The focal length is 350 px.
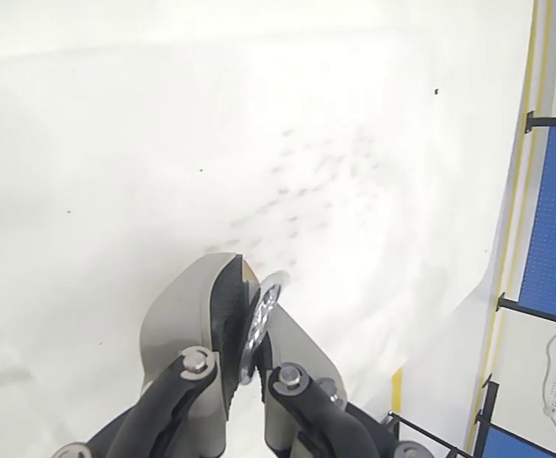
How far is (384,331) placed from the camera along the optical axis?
1.104 feet

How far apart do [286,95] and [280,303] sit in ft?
0.378

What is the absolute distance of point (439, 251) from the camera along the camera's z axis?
38.0cm

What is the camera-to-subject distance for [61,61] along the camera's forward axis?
0.120 metres

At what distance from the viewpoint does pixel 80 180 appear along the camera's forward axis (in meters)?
0.128

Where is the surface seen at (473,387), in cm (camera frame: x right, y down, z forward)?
(216.3, 172.1, 372.3)

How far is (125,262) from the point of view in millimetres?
143

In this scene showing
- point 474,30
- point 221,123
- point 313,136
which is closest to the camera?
point 221,123

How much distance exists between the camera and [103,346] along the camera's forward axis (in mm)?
142

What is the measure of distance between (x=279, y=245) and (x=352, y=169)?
0.075 m

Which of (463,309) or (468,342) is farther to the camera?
(468,342)

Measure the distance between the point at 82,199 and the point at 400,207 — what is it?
240 millimetres

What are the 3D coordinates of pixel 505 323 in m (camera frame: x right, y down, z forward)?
(2.424, 0.997, 3.718)

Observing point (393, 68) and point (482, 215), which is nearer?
point (393, 68)

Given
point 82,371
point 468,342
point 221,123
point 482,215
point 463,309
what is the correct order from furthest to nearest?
point 468,342 > point 463,309 > point 482,215 > point 221,123 > point 82,371

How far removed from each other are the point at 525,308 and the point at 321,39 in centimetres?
393.3

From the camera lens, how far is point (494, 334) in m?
3.724

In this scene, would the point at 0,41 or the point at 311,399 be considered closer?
the point at 311,399

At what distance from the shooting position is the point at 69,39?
0.396 ft

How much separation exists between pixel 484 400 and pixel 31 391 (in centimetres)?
529.0

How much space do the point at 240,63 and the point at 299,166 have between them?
0.199 feet

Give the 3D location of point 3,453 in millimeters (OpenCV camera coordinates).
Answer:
(-112, 90, 118)

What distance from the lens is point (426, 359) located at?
2514mm
